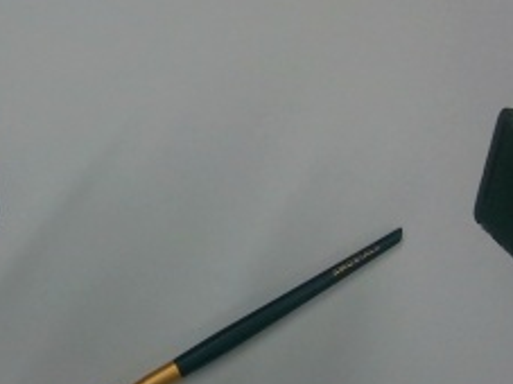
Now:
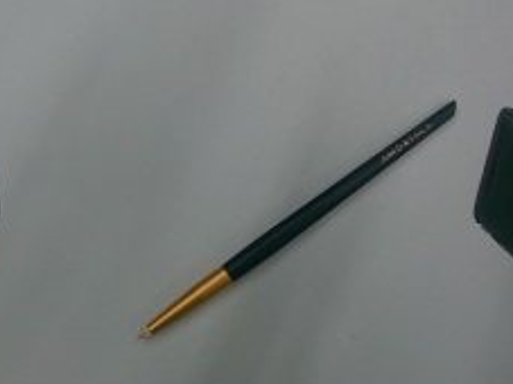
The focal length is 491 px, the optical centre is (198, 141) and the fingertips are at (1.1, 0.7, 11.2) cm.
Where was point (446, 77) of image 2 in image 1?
[394, 205]
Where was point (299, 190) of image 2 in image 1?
[256, 295]
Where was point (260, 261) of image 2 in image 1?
[211, 358]
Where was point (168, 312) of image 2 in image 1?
out of view
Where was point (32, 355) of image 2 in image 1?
out of view
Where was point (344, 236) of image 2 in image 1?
[297, 342]
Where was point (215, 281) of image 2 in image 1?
[164, 374]
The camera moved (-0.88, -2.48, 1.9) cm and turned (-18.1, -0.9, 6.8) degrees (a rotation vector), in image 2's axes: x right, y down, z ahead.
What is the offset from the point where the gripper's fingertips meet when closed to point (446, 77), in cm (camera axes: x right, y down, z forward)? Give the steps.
Match in image 1: (394, 205)
Lens distortion: small
Without the rotation = (394, 205) rotated by (18.1, 0.9, -6.8) degrees = (403, 24)
Shift in y = 24 − 77 = -53 px
Pixels from centre = 24 − 141 = -117 px
Depth = (focal length × move down − pixels from centre × move ahead) / shift = (491 × (-2.48) − (-117) × 1.9) / (-53) = (-1217.68 − (-222.3)) / (-53) = -995.38 / (-53) = 18.8 cm
Right of the camera = (x − centre x) × depth / focal length = (446 − 198) × 18.8 / 491 = 9.5 cm
Down from the camera = (y − centre y) × depth / focal length = (77 − 141) × 18.8 / 491 = -2.5 cm
From the fingertips = (right, down, depth) − fingertips = (9.5, -2.5, 18.8) − (1.1, 0.7, 11.2) = (8.4, -3.2, 7.6) cm
Between the fingers? no
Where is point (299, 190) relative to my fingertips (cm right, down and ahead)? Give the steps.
Match in image 1: (256, 295)
Lens distortion: small
Without the rotation = (256, 295) rotated by (18.1, 0.9, -6.8) degrees = (269, 128)
Shift in y = 128 − 190 = -62 px
Pixels from centre = 128 − 141 = -13 px
Depth = (focal length × move down − pixels from centre × move ahead) / shift = (491 × (-2.48) − (-13) × 1.9) / (-62) = (-1217.68 − (-24.7)) / (-62) = -1192.98 / (-62) = 19.2 cm
Right of the camera = (x − centre x) × depth / focal length = (299 − 198) × 19.2 / 491 = 3.9 cm
Down from the camera = (y − centre y) × depth / focal length = (190 − 141) × 19.2 / 491 = 1.9 cm
From the fingertips = (right, down, depth) − fingertips = (3.9, 1.9, 19.2) − (1.1, 0.7, 11.2) = (2.8, 1.2, 8.0) cm
Between the fingers? no
